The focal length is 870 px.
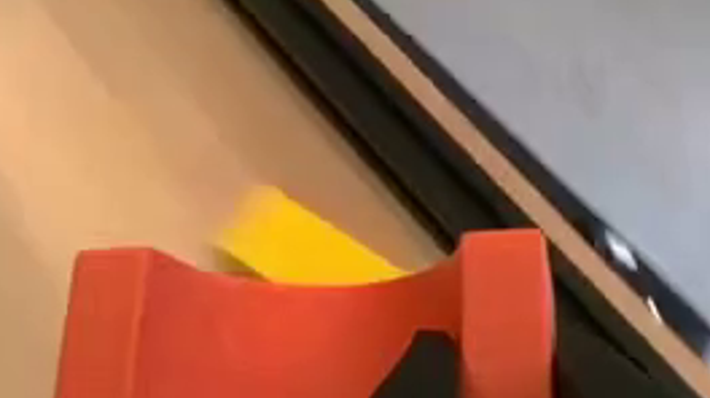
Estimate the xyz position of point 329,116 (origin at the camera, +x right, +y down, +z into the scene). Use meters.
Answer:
(-0.008, -0.027, 0.297)

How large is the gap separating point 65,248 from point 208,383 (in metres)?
0.178

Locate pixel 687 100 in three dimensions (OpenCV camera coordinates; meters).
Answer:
(0.527, -0.155, 1.360)

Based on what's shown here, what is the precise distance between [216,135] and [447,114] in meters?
0.078

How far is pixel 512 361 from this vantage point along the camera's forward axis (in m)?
0.098

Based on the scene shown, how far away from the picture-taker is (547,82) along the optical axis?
1.384 meters

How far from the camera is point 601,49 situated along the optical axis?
1.415 m

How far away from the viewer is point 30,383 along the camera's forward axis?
9.98 inches

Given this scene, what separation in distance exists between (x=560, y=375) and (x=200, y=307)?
0.048m

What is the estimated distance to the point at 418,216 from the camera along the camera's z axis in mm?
275

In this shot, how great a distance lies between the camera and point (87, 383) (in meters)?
0.108

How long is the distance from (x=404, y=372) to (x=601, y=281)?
6.67 inches

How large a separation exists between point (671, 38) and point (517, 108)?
30.6cm

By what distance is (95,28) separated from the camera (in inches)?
12.78

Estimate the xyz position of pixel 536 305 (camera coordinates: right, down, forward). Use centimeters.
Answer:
(2.2, 1.3, 10.2)

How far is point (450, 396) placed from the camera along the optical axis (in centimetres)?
8.6

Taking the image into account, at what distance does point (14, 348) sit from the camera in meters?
0.259

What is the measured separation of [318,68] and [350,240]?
0.067 m
